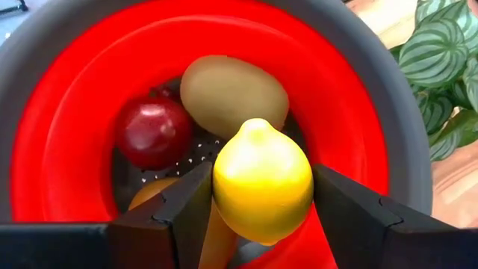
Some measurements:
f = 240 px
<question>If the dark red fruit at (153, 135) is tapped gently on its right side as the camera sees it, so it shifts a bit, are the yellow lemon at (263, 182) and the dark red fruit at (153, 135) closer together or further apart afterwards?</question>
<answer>further apart</answer>
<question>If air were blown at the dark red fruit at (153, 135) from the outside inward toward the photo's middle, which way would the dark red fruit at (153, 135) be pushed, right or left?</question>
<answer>right</answer>
